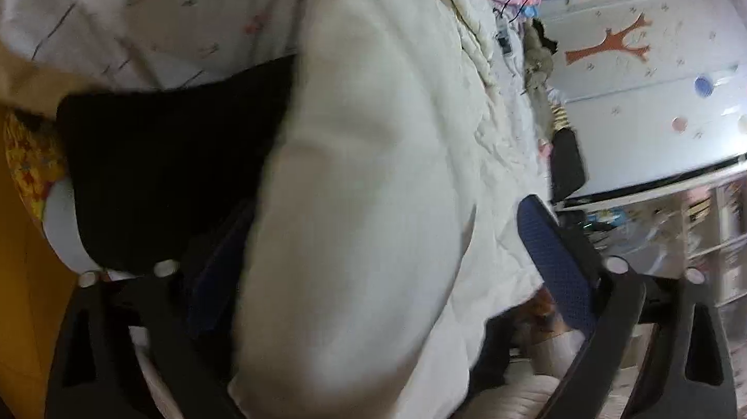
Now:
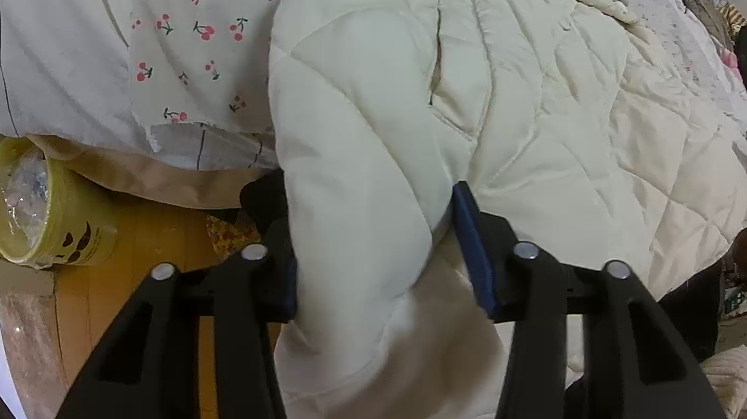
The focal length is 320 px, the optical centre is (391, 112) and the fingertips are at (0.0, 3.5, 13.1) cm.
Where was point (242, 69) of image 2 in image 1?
out of view
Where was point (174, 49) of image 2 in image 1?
out of view
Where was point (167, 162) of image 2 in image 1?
out of view
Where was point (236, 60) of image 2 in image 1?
out of view
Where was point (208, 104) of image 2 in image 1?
out of view
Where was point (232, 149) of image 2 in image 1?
[86, 50]
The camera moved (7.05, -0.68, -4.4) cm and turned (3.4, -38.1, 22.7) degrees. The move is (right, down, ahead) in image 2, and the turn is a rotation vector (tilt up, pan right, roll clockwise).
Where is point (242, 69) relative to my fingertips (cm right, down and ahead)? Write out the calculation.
Match in image 1: out of view, so can't triangulate
Estimated depth ≈ 20.6 cm
Right of the camera ≈ -10.4 cm
Down from the camera ≈ -3.1 cm
Offset = (right, down, depth) − fingertips = (-10.4, -3.1, 20.6) − (0.0, 3.5, 13.1) = (-10.4, -6.6, 7.5) cm
Would the fingertips close on that exact spot? no
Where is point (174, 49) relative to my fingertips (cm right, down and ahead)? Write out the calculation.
Match in image 1: out of view, so can't triangulate
Estimated depth ≈ 18.3 cm
Right of the camera ≈ -15.2 cm
Down from the camera ≈ -4.4 cm
Offset = (right, down, depth) − fingertips = (-15.2, -4.4, 18.3) − (0.0, 3.5, 13.1) = (-15.2, -7.9, 5.2) cm
Would the fingertips close on that exact spot? no
